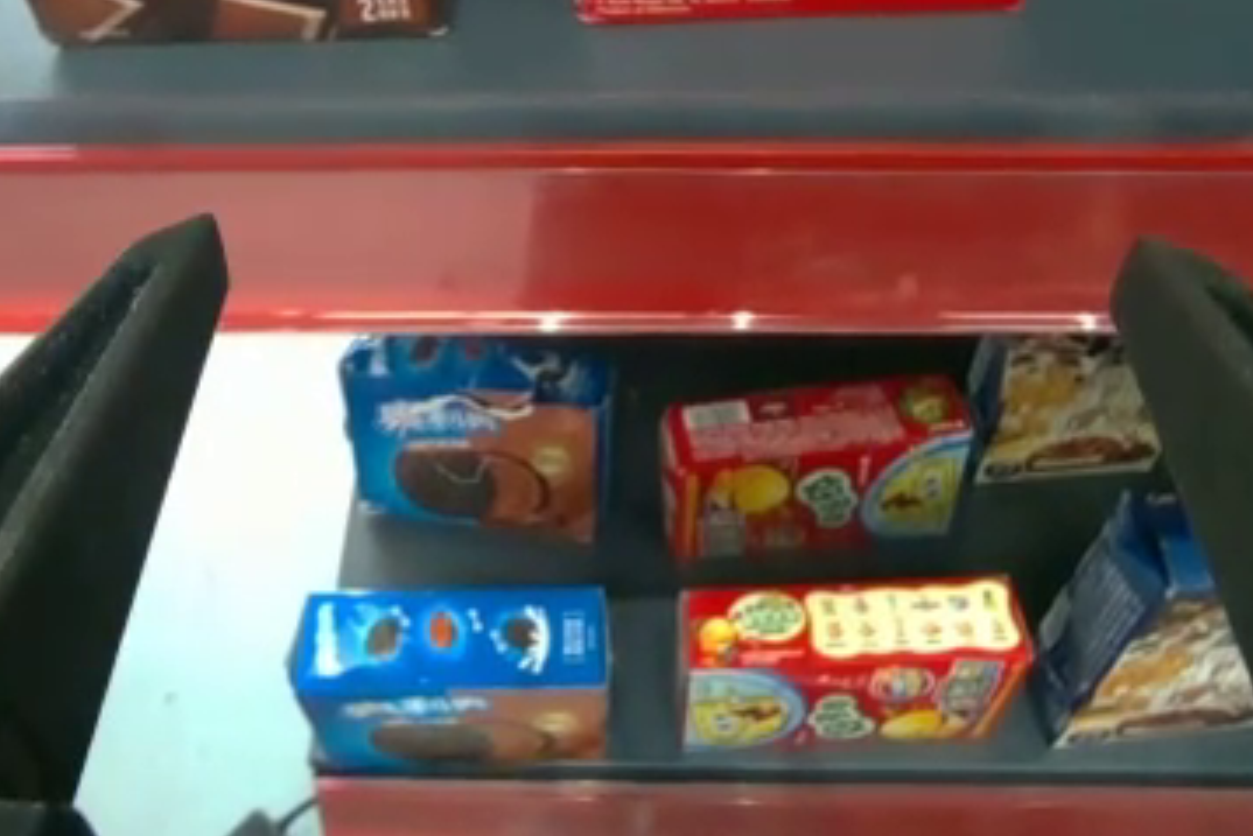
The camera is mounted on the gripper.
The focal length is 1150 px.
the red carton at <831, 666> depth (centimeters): 48.2
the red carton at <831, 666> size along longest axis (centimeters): 14.5
